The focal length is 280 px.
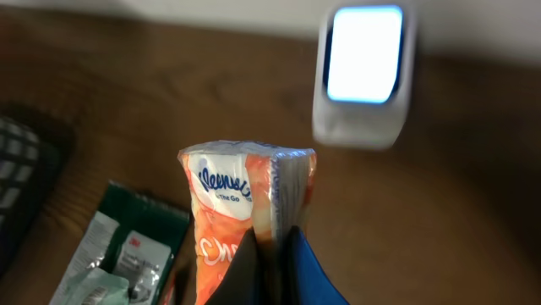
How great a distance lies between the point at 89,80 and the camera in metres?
0.45

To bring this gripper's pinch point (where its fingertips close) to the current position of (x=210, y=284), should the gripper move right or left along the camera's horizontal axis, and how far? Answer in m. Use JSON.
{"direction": "left", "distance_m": 0.022}

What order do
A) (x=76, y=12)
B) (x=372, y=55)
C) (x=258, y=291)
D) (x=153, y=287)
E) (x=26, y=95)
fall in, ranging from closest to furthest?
(x=258, y=291)
(x=372, y=55)
(x=153, y=287)
(x=26, y=95)
(x=76, y=12)

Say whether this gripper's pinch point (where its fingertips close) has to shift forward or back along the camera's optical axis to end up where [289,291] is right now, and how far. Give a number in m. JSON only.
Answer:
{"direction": "back", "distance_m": 0.031}

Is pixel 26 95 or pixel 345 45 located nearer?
pixel 345 45

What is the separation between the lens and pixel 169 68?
41.3 cm

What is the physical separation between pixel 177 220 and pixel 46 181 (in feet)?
0.72

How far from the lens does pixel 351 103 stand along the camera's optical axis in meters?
0.26

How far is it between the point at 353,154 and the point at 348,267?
0.12m

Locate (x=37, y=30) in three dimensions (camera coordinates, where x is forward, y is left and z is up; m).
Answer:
(0.514, 0.436, 0.227)

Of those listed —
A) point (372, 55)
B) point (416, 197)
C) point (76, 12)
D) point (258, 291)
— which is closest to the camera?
point (258, 291)

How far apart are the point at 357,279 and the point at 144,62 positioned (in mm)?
420

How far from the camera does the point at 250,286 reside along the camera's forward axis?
0.210 feet

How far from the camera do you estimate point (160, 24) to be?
0.45 metres

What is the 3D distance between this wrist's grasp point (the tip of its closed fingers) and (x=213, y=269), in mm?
24

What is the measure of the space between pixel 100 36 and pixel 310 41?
366 millimetres

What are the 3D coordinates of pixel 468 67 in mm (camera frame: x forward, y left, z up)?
(310, -229, 96)

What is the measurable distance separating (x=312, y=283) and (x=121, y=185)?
377 millimetres

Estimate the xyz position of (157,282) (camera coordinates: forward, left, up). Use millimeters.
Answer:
(311, 126, -149)

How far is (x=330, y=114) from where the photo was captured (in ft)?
0.87

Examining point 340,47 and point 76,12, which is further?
point 76,12

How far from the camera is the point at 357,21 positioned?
257mm

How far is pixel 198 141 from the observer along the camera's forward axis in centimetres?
36.5

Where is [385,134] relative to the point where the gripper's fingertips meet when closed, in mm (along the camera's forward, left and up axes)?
(158, -109, 50)

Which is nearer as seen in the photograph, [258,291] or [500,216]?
[258,291]

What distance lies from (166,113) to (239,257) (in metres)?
0.35

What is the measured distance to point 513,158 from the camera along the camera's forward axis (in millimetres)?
274
